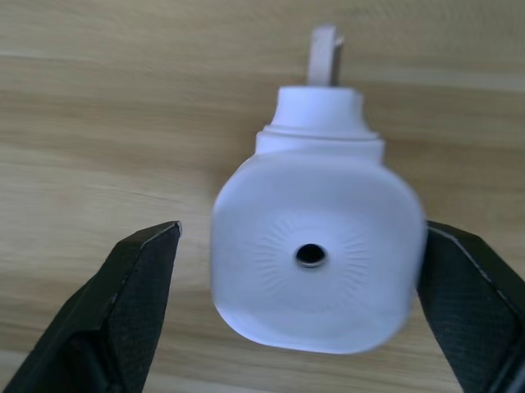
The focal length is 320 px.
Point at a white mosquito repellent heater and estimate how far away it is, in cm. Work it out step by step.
Pixel: (320, 229)
Opposite edges: (297, 349), (342, 88)
Apparent size = √((342 − 297)² + (349 − 88)²) = 265 px
Real size ≈ 7.2 cm
Depth = focal length × real size ÷ apparent size = 320 × 7.2 ÷ 265 = 8.7 cm
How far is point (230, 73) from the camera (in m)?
0.110
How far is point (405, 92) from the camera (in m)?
0.103
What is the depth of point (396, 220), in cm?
7.8
